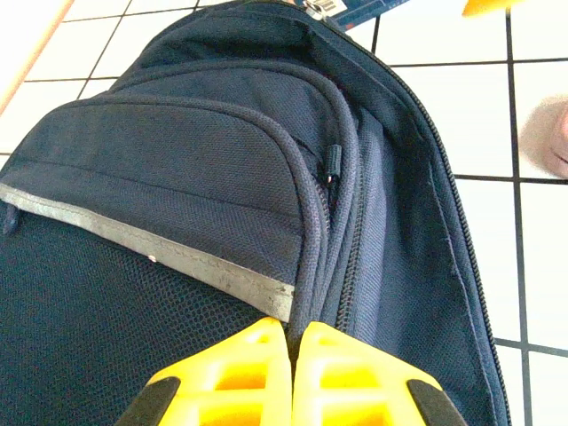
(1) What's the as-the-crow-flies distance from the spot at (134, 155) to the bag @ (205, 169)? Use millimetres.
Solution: 44 mm
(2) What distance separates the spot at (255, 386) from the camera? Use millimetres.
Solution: 73 mm
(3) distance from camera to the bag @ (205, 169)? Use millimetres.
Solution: 128 mm
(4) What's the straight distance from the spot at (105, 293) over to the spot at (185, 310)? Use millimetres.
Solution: 45 mm
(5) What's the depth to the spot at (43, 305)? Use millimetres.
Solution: 161 mm
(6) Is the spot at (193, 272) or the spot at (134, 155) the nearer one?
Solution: the spot at (193, 272)
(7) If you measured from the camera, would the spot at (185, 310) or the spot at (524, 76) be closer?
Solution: the spot at (185, 310)
